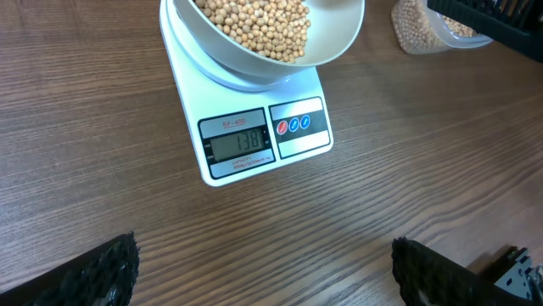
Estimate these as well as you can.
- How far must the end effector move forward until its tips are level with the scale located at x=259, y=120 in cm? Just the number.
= 18.6
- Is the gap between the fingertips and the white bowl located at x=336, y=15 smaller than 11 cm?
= no
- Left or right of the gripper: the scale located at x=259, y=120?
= left
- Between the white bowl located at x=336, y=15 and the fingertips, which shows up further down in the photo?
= the fingertips
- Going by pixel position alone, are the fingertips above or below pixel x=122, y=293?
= above
